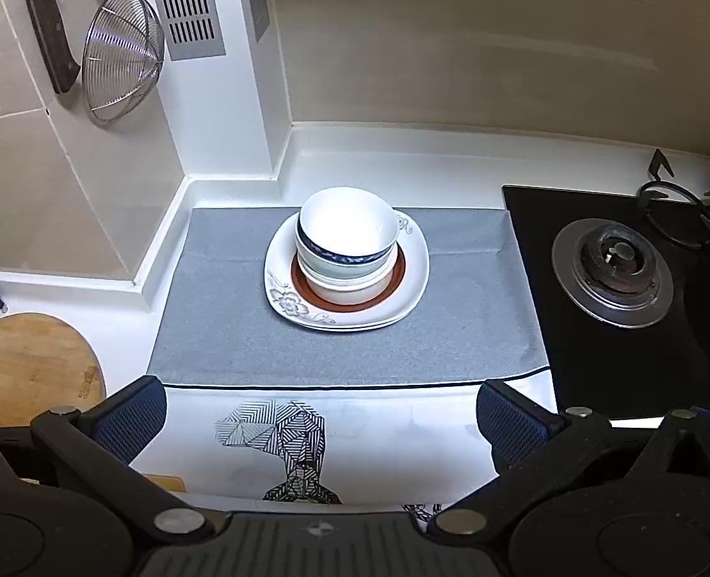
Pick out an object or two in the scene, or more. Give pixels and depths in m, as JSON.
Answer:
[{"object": "white counter", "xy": [455, 161], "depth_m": 0.812}, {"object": "printed cloth", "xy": [360, 444], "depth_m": 0.512}, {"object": "flowered plate", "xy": [406, 282], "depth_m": 0.614}, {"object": "grey mat", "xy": [225, 327], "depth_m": 0.604}]

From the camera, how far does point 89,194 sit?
47.7cm

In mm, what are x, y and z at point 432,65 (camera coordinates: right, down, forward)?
(127, -351, 699)

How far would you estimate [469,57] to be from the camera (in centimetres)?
68.0

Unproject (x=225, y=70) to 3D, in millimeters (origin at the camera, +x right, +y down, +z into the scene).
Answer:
(-172, -293, 584)

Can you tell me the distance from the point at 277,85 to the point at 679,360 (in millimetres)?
725

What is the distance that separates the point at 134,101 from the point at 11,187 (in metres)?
0.188

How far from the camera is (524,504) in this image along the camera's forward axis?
6.8 centimetres

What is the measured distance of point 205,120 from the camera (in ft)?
2.124

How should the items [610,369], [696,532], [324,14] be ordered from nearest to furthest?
[696,532] < [610,369] < [324,14]

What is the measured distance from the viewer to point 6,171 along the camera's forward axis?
0.445m

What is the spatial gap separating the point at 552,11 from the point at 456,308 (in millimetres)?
471

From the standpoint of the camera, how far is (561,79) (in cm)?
68.7

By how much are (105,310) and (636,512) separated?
0.694 meters

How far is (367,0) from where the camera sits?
2.038 ft

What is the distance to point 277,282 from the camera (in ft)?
2.024

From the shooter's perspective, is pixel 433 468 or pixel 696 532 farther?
pixel 433 468

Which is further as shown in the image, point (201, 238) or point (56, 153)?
point (201, 238)
